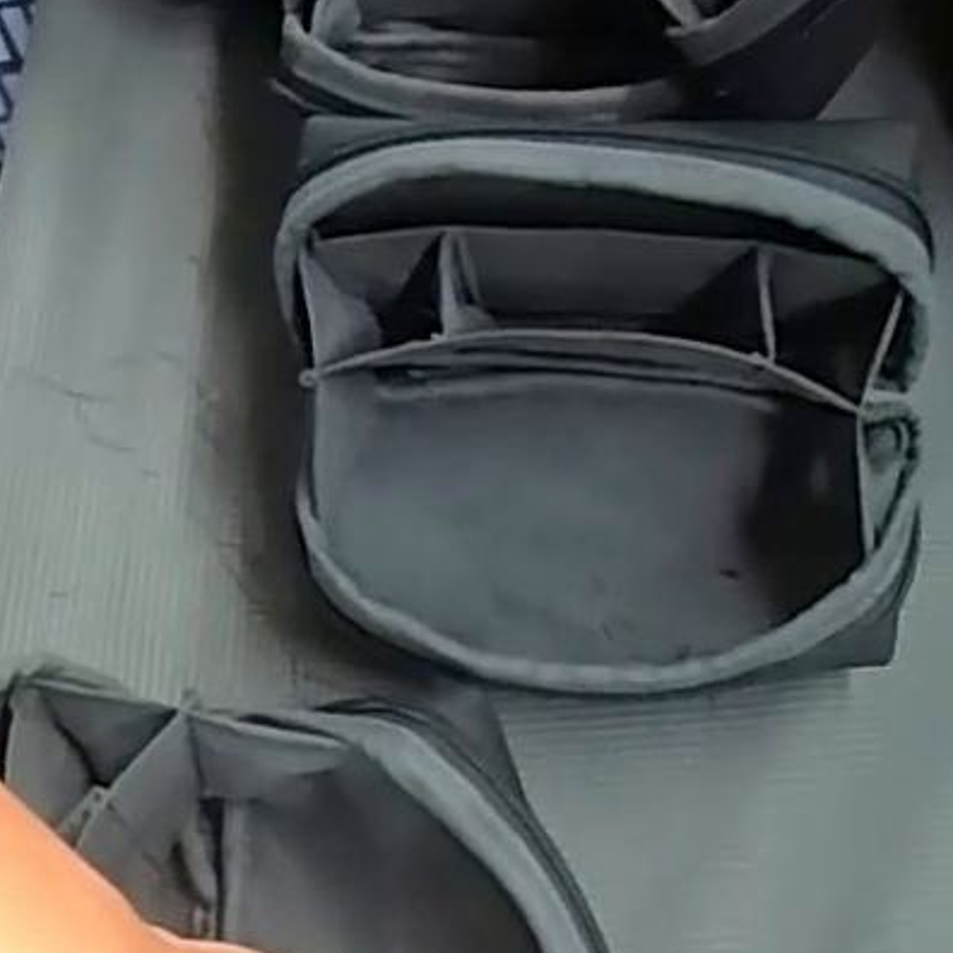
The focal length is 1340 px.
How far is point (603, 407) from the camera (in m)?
0.290
